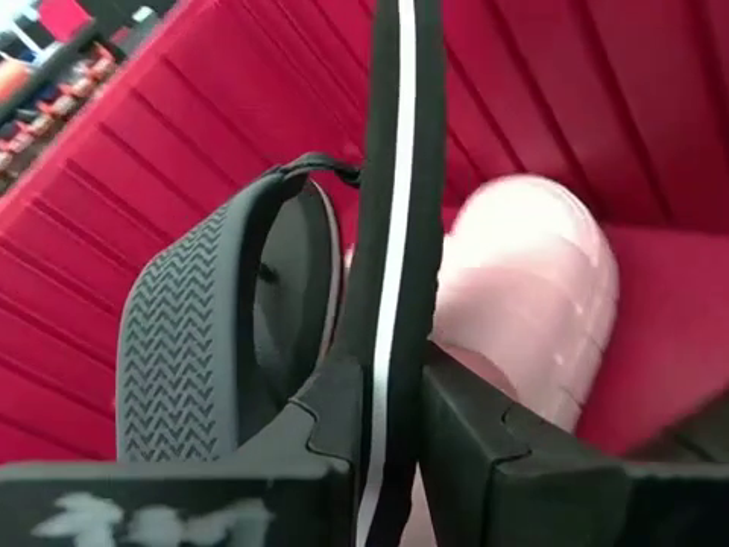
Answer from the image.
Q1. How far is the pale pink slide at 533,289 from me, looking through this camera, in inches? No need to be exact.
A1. 8 inches.

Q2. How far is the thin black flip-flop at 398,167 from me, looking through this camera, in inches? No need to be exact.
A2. 4 inches.

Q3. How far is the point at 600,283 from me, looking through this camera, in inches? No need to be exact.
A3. 9 inches.

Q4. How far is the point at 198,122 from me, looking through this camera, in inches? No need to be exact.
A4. 14 inches.

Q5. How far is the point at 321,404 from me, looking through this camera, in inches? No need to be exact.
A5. 3 inches.

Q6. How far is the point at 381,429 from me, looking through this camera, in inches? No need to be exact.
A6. 3 inches.

